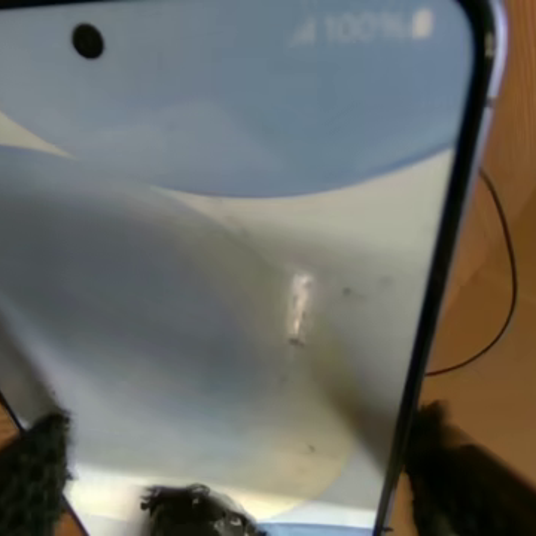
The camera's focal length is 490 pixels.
[request] What is the distance that the fingertips are from the phone in cm?
[reply] That's about 6 cm.
